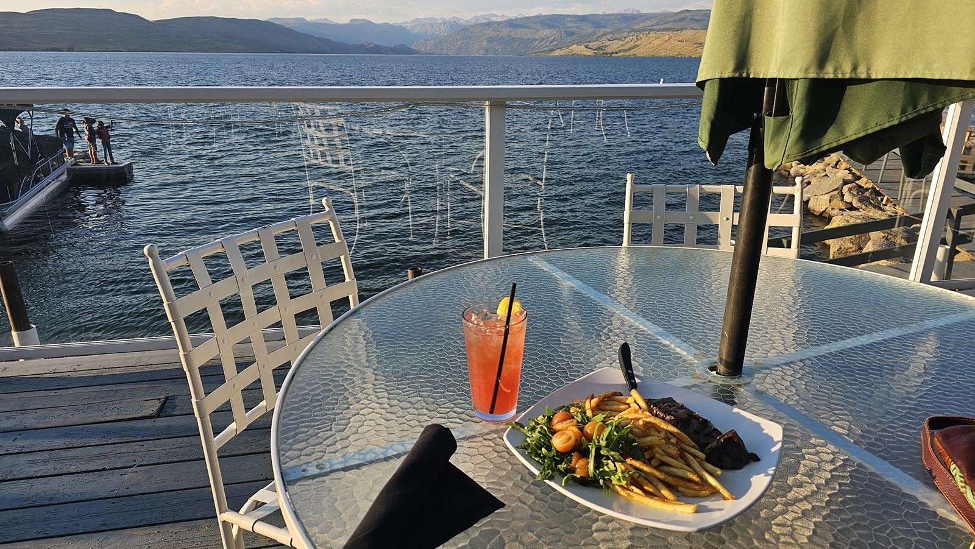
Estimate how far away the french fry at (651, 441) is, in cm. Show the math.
Opposite edges: (637, 442), (665, 440)
True size ≈ 3.7 cm
Size in pixels = sqrt((665 - 637)^2 + (442 - 440)^2) = 28 px
Focal length ≈ 590 px
Distance = focal length * true size / size in pixels = 590 * 3.7 / 28 = 78.0 cm
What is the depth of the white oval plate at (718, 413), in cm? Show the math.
Opposite edges: (522, 412), (769, 488)
True size ≈ 35.2 cm
Size in pixels = sqrt((769 - 522)^2 + (488 - 412)^2) = 258 px
Distance = focal length * true size / size in pixels = 590 * 35.2 / 258 = 80.5 cm
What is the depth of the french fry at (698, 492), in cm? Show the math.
Opposite edges: (676, 490), (715, 494)
True size ≈ 4.9 cm
Size in pixels = sqrt((715 - 676)^2 + (494 - 490)^2) = 39 px
Distance = focal length * true size / size in pixels = 590 * 4.9 / 39 = 74.1 cm
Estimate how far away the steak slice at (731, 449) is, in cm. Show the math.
Opposite edges: (716, 437), (743, 467)
True size ≈ 5.5 cm
Size in pixels = sqrt((743 - 716)^2 + (467 - 437)^2) = 40 px
Distance = focal length * true size / size in pixels = 590 * 5.5 / 40 = 81.1 cm
